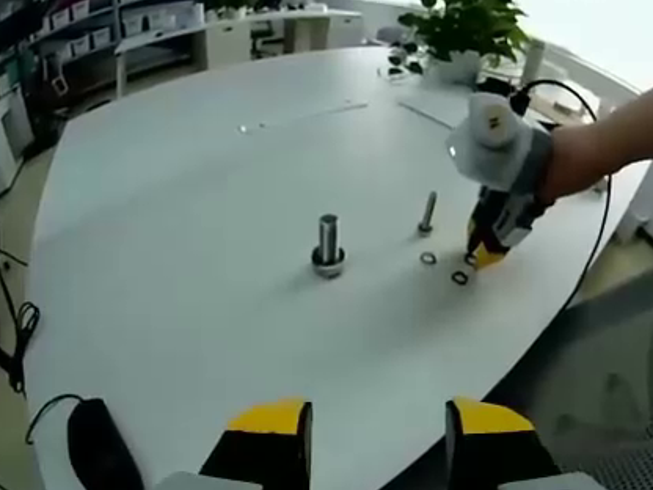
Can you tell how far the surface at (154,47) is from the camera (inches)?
162.9 in.
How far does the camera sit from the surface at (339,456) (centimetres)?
22.4 cm.
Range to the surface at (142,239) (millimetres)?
398 mm.
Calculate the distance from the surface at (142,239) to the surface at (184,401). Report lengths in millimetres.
236 mm.
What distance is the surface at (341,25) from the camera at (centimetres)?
288.7 cm.
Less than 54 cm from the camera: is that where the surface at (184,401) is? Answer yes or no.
Yes.
